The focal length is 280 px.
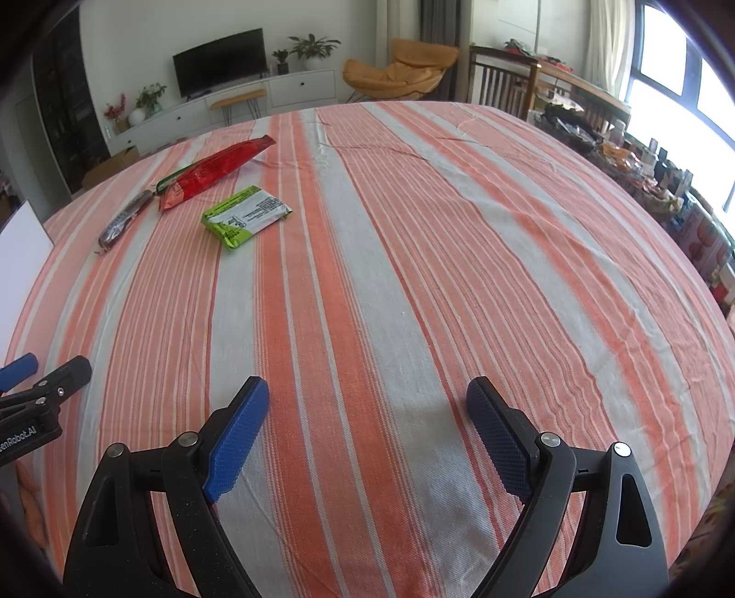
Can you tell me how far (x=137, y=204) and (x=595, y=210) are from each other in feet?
1.62

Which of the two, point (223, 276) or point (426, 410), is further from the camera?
point (223, 276)

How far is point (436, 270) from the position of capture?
16.0cm

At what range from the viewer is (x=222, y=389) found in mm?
118

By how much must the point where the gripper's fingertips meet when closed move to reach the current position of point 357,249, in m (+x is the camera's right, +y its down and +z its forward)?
(-0.005, -0.070, 0.042)

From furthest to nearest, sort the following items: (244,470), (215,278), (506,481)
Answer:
1. (215,278)
2. (244,470)
3. (506,481)

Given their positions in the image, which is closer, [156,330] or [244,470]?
[244,470]

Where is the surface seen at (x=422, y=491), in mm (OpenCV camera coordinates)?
(23, 72, 90)

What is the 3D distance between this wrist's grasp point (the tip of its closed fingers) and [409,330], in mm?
33

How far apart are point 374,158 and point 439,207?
0.332 ft

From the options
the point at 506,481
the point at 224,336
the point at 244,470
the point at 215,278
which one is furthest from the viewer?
the point at 215,278

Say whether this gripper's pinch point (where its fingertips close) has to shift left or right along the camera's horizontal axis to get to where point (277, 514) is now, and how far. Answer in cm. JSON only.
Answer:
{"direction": "left", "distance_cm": 3.5}

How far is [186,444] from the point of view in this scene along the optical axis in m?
0.06

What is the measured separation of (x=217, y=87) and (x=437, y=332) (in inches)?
116.06

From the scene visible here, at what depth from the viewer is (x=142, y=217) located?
0.728ft

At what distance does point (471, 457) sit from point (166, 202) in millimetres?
303

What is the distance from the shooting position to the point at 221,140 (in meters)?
0.35

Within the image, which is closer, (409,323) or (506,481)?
(506,481)

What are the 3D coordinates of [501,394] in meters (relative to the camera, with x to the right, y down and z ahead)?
(0.063, 0.041, 0.113)

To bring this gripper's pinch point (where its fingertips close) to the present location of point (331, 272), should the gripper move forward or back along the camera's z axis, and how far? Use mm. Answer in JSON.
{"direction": "forward", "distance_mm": 32}

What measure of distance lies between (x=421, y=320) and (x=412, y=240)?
0.202ft

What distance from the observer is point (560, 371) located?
0.12 m

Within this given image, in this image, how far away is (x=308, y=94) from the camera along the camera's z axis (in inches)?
78.08

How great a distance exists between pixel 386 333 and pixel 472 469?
74 mm

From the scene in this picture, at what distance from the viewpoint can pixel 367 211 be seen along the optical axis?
197 mm

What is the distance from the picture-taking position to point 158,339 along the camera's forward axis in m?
0.13

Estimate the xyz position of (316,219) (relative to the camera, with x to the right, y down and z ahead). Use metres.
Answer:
(-0.034, -0.060, 0.194)
